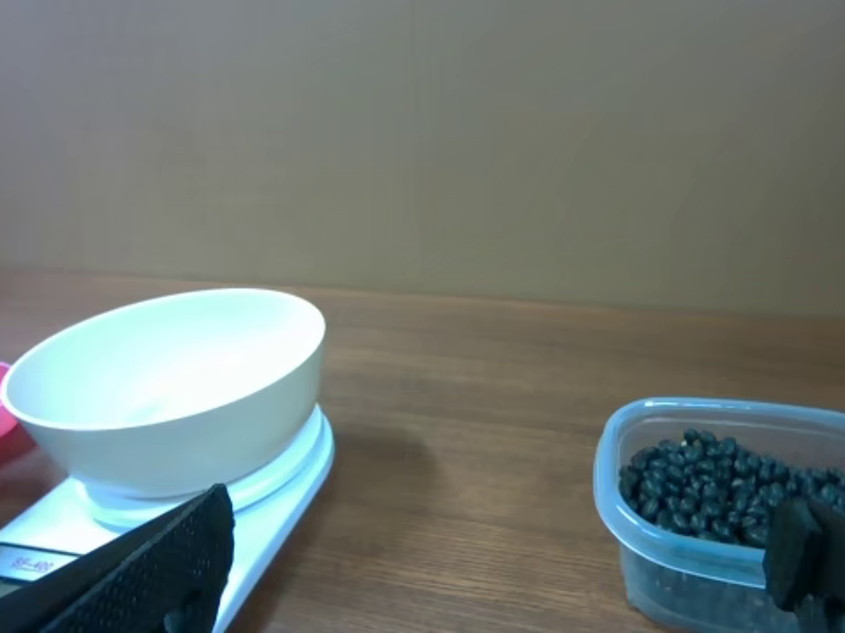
Tapping the white scale at (80, 517) on its right edge sends it which way, toward the centre or away from the centre of the image?
away from the centre
In a list sorted by increasing x-coordinate, would an object exactly at the image centre come after or before the white bowl at (161, 396)?
after
